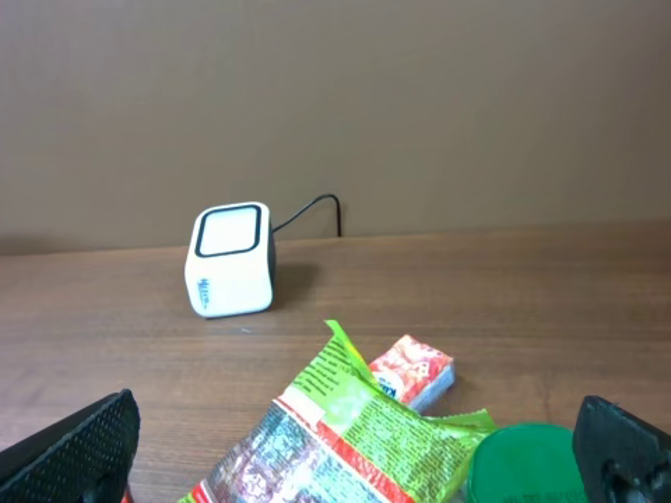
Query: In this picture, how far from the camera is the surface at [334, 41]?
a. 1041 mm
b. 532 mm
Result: b.
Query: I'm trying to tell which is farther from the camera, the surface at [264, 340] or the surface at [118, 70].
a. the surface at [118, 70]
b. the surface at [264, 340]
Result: a.
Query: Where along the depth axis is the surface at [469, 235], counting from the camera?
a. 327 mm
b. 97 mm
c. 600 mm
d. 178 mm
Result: c.
